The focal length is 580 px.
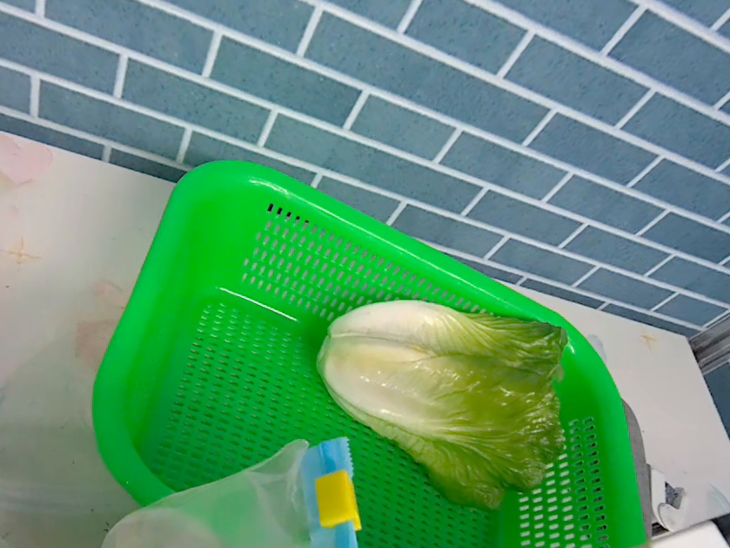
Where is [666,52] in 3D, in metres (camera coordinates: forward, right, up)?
(0.536, 0.219, 0.147)

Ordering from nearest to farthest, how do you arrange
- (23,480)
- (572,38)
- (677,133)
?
1. (23,480)
2. (572,38)
3. (677,133)

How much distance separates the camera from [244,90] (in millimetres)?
490

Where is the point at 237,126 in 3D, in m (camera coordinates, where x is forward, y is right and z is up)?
(0.512, -0.111, 0.112)

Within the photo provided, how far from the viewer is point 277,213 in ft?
1.464

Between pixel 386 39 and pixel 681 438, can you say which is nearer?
pixel 386 39

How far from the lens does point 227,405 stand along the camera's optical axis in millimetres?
418

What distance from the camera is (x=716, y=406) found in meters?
0.824

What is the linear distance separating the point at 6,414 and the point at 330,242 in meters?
0.258

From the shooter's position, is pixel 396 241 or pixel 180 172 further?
pixel 180 172

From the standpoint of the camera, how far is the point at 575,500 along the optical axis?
0.452 metres

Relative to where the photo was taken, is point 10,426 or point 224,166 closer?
point 10,426

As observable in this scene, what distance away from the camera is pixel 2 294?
1.247 feet

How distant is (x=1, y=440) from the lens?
0.321 metres

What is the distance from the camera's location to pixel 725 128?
602mm

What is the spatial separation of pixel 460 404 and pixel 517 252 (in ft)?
0.955

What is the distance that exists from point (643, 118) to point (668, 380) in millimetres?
321

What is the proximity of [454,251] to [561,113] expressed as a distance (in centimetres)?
15.9

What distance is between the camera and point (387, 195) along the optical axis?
592mm

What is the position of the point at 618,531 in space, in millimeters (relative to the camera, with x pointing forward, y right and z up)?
(418, 172, -168)

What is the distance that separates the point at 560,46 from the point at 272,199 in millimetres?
245

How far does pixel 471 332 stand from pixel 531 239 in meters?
0.242

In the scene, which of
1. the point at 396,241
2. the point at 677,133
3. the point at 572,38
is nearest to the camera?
the point at 396,241
